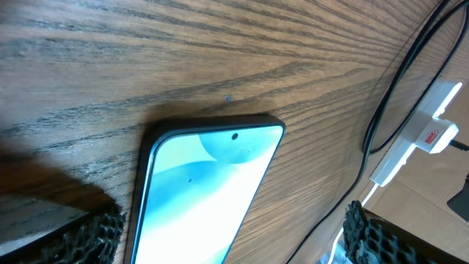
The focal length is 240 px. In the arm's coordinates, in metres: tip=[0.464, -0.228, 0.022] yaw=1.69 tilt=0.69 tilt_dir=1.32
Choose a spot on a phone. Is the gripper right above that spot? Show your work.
Phone: pixel (205, 191)
Where the gripper would land: (203, 182)
Offset right in the image ≈ 0.000 m
Offset up in the image ≈ -0.007 m
Image right, in the arm's axes = (cos(yaw), sin(yaw)) = (cos(1.69), sin(1.69)) = (-0.119, 0.993)
Image up, in the arm's axes = (-sin(yaw), cos(yaw)) = (-0.993, -0.119)
Move = offset right × image right + offset up × image up = 0.000 × (-0.119, 0.993) + (-0.007) × (-0.993, -0.119) = (0.007, 0.001) m
New position = tip + move = (0.464, -0.228) + (0.007, 0.001) = (0.471, -0.227) m
Distance to move = √(0.007² + 0.001²) = 0.007 m
Lined up (within 0.02 m)? 0.007 < 0.02, so yes
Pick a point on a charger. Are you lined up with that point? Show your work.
Charger: pixel (434, 135)
Where the gripper would land: (203, 182)
Offset right in the image ≈ 0.375 m
Offset up in the image ≈ -0.140 m (as if seen from straight overhead; perspective puts the point's pixel above the landing spot)
Image right, in the arm's axes = (cos(yaw), sin(yaw)) = (cos(1.69), sin(1.69)) = (-0.119, 0.993)
Image up, in the arm's axes = (-sin(yaw), cos(yaw)) = (-0.993, -0.119)
Move = offset right × image right + offset up × image up = 0.375 × (-0.119, 0.993) + (-0.140) × (-0.993, -0.119) = (0.094, 0.389) m
New position = tip + move = (0.464, -0.228) + (0.094, 0.389) = (0.558, 0.161) m
Distance to move = √(0.094² + 0.389²) = 0.400 m
Lined up (within 0.02 m)? 0.400 ≥ 0.02, so no
